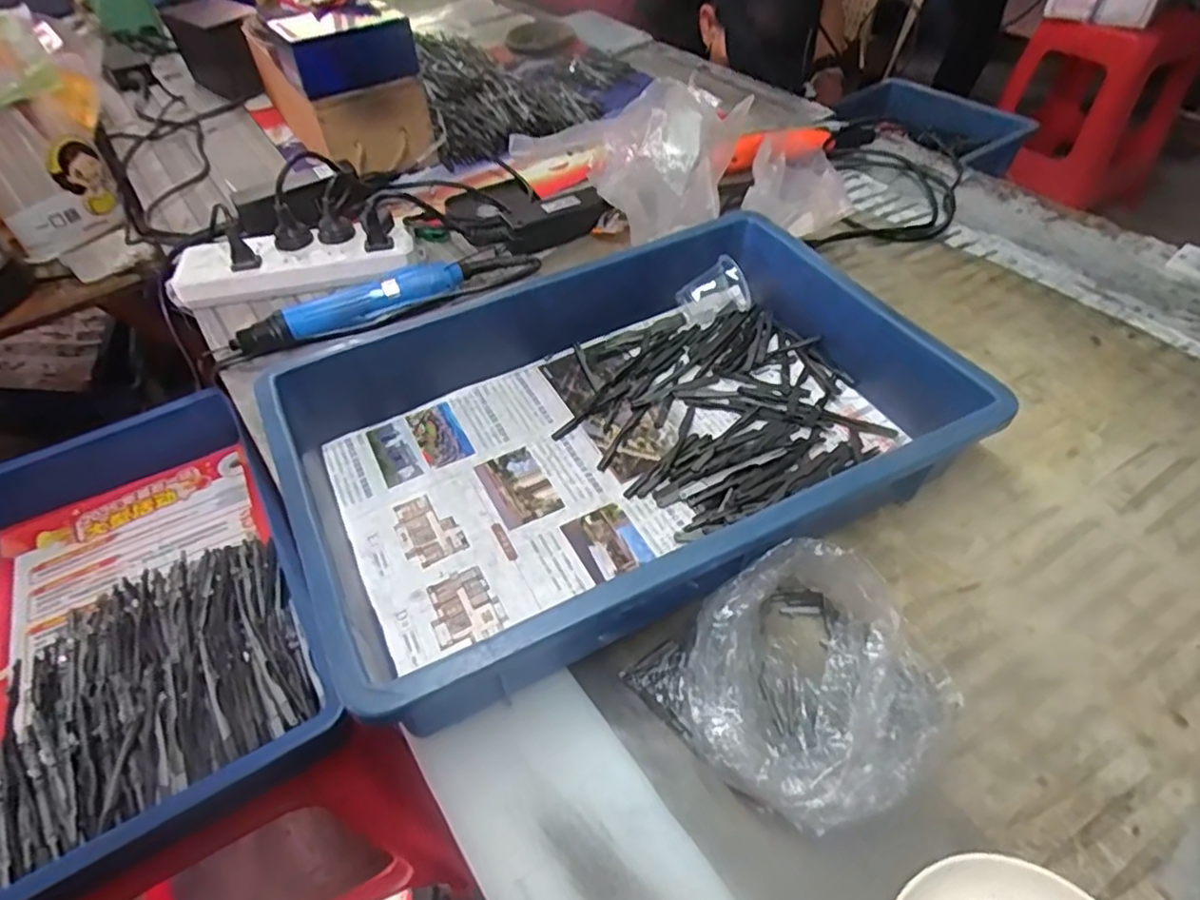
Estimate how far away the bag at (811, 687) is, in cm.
35.1
